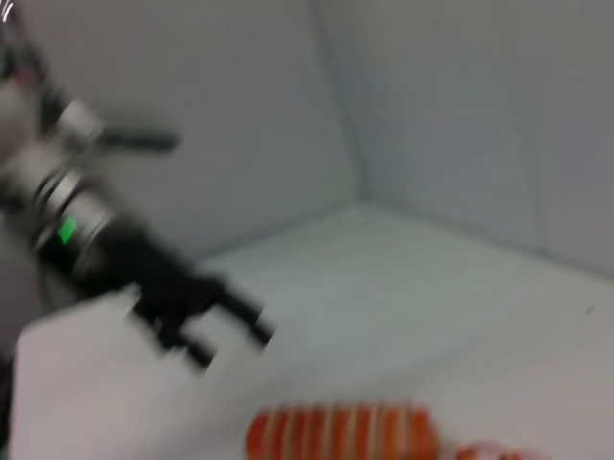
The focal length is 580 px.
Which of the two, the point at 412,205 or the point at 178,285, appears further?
the point at 412,205

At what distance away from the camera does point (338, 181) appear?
1039 millimetres

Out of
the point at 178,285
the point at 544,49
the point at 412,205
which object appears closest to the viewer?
the point at 178,285

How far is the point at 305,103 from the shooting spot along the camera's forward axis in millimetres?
985

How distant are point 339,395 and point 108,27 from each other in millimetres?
648

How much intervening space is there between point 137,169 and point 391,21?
45.1 centimetres

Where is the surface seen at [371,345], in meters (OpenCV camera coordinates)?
(0.059, 0.116, 0.590)

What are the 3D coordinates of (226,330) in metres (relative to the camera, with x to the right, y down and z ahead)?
(-0.106, 0.121, 0.712)

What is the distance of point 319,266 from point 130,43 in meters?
0.44

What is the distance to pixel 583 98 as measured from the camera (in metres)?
0.52

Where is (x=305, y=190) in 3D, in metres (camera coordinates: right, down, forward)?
(-0.014, -0.073, 1.024)

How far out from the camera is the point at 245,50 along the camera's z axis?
93.4 centimetres

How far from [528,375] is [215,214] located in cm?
62.4

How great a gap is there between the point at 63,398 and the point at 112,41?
1.687 ft

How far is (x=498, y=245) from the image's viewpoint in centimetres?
72.3

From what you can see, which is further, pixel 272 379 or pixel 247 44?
pixel 247 44

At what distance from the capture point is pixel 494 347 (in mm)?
532

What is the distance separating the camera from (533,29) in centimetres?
54.5

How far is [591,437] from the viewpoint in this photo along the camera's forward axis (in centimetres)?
40.6

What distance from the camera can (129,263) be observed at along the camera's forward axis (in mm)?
429

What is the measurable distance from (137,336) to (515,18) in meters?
0.58

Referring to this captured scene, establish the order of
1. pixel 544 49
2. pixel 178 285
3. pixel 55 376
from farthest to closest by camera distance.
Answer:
pixel 55 376
pixel 544 49
pixel 178 285
